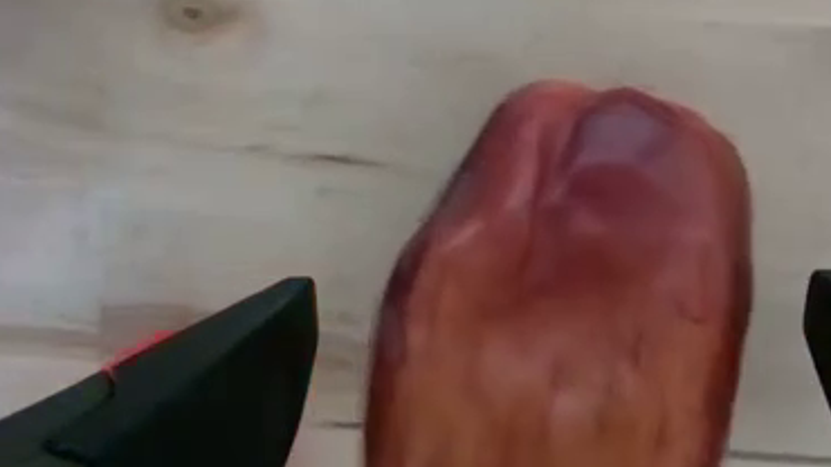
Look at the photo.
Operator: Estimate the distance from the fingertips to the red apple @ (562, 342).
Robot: 1.4 cm.
